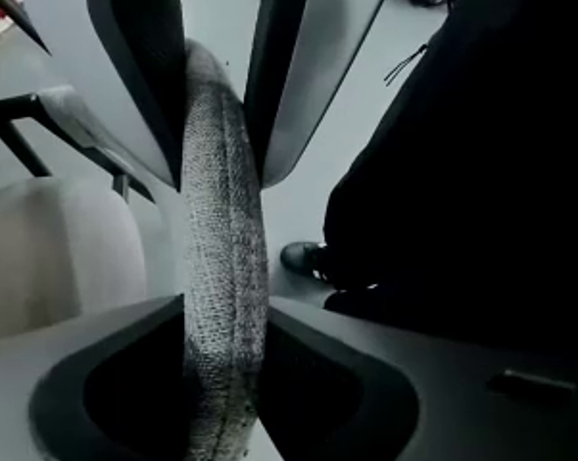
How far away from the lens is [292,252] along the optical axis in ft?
3.041

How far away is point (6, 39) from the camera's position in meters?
0.976

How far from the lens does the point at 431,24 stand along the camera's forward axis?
1253mm

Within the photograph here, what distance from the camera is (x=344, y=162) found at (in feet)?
3.571

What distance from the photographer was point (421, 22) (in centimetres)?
125.4

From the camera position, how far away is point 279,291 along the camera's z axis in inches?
37.84

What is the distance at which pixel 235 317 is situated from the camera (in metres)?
0.073

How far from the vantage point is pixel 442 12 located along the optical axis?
1262 mm
